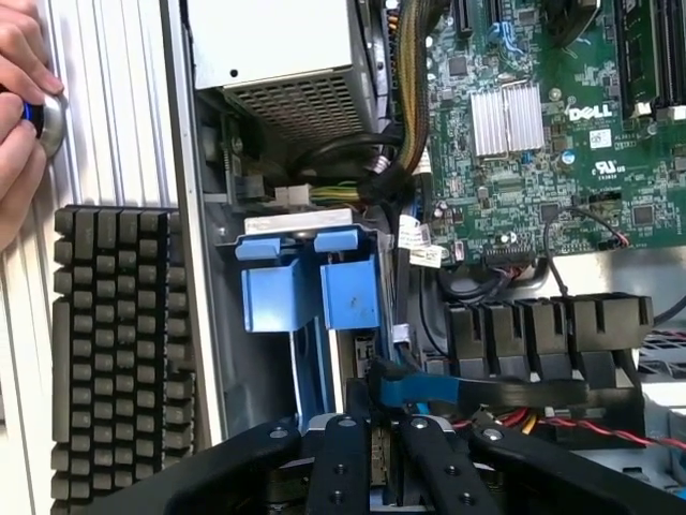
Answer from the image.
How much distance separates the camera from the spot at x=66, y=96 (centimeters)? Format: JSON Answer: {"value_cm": 36.3}
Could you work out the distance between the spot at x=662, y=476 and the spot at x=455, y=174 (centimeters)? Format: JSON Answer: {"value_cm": 20.5}
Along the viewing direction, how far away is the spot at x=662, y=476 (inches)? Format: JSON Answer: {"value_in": 8.1}
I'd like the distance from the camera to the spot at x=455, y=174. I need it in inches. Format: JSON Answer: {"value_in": 11.6}
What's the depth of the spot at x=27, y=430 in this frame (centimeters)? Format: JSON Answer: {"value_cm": 38.1}
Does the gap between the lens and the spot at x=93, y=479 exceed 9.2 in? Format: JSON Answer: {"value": true}
